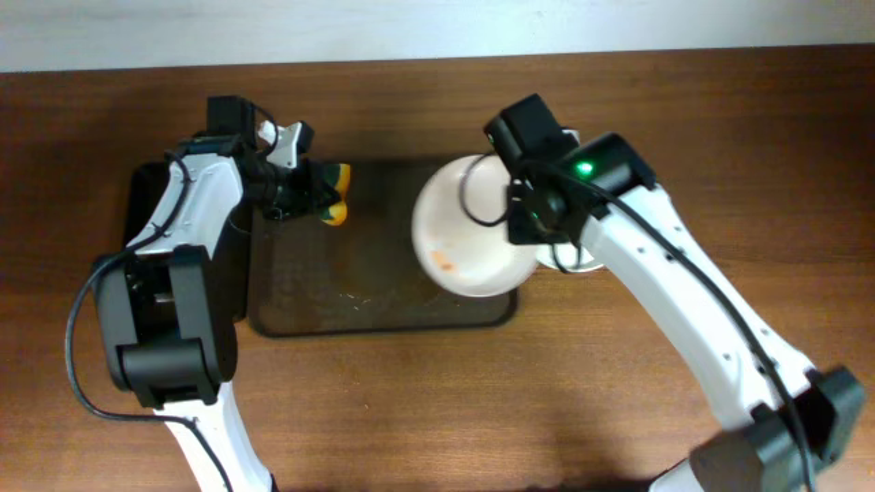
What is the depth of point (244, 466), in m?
0.633
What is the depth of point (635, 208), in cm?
48.2
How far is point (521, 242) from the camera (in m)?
0.680
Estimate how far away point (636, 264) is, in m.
0.471
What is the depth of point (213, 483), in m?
0.616
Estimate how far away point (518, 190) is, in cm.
68.4
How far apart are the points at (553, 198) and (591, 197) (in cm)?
3.1
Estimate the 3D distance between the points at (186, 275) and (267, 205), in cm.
32.0
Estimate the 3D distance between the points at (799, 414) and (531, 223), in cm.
31.1
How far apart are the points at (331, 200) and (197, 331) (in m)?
0.427
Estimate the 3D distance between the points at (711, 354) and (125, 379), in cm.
46.5
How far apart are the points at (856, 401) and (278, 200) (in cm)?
65.3
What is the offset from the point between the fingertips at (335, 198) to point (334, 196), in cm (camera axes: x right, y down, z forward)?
-0.1, -0.3, -0.8
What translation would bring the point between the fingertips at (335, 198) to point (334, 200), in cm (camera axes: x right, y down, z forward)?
0.0, 0.3, -1.1
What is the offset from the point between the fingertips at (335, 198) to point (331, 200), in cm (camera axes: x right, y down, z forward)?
-0.3, 0.3, -1.8
